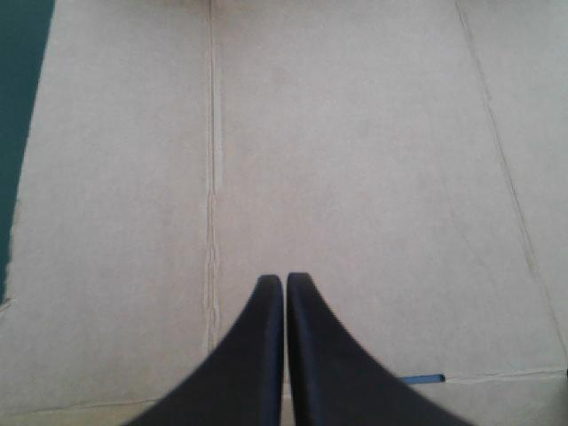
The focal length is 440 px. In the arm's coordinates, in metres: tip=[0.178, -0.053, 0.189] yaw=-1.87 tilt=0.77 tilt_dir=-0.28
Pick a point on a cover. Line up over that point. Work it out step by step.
Cover: at (124, 177)
Spot straight below the gripper: (291, 342)
Error right in the image ~ -0.101 m
Error up in the image ~ 0.099 m
Image right, in the arm's axes = (cos(yaw), sin(yaw)) = (cos(-1.87), sin(-1.87)) = (-0.295, -0.956)
Image up, in the arm's axes = (-sin(yaw), cos(yaw)) = (0.956, -0.295)
Move = error right * image right + error up * image up = -0.101 * (-0.295, -0.956) + 0.099 * (0.956, -0.295) = (0.124, 0.067) m
Goal = tip + move = (0.178, -0.053) + (0.124, 0.067) = (0.302, 0.014) m
Distance to move = sqrt(0.124**2 + 0.067**2) = 0.141 m
Lined up before moving (within 0.02 m)? 0.141 >= 0.02, so no
